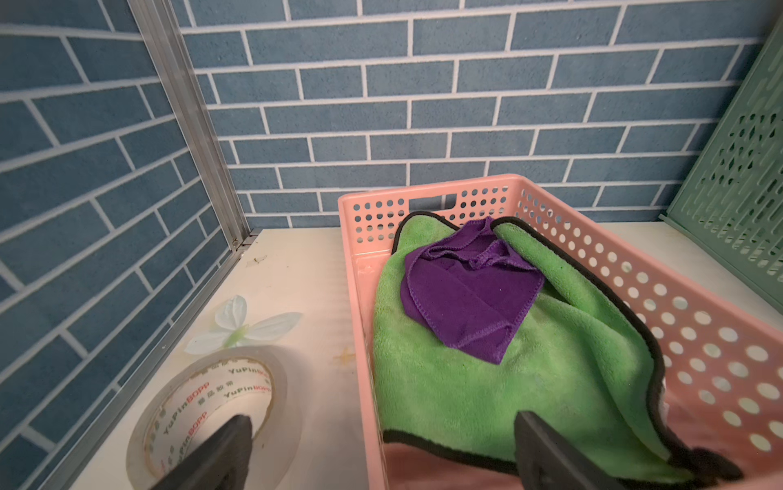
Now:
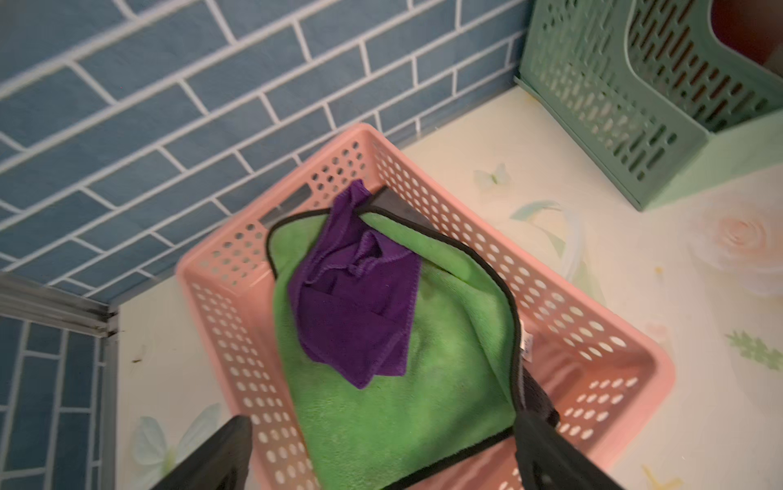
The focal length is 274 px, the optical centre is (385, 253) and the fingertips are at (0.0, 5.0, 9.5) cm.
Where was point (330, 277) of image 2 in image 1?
[448, 262]
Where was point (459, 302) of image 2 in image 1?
[579, 330]
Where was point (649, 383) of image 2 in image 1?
out of view
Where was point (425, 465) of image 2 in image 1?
[500, 457]
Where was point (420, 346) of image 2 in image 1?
[522, 351]
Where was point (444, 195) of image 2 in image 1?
[591, 227]
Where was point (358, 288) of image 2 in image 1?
[470, 281]
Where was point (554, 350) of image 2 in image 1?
[701, 432]
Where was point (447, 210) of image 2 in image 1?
[590, 241]
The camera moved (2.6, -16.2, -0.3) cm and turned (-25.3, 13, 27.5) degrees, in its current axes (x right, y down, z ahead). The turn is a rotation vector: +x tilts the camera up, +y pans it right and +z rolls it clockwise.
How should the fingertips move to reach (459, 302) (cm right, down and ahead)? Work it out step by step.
Match in image 1: (579, 330)
Lens distortion: small
Without the rotation = (579, 330) rotated by (25.3, -13, -27.5) degrees = (489, 132)
Shift in y = 132 - 302 = -170 px
Pixels from centre = 132 - 253 = -121 px
Depth = (focal length · move down - pixels from centre · move ahead) / shift = (274 · (-16.2) - (-121) · (-0.3)) / (-170) = (-4438.8 - 36.3) / (-170) = -4475.1 / (-170) = 26.3 cm
Right of the camera ≈ 7.1 cm
Down from the camera ≈ 4.4 cm
Offset = (right, down, depth) - fingertips = (7.1, 4.4, 26.3) - (0.0, 5.0, 9.5) = (7.1, -0.6, 16.8) cm
Between the fingers? no
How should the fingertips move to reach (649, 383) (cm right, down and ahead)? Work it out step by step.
Match in image 1: out of view, so can't triangulate
Estimated depth ≈ 16.6 cm
Right of the camera ≈ 16.1 cm
Down from the camera ≈ 7.4 cm
Offset = (right, down, depth) - fingertips = (16.1, 7.4, 16.6) - (0.0, 5.0, 9.5) = (16.1, 2.4, 7.1) cm
Between the fingers? no
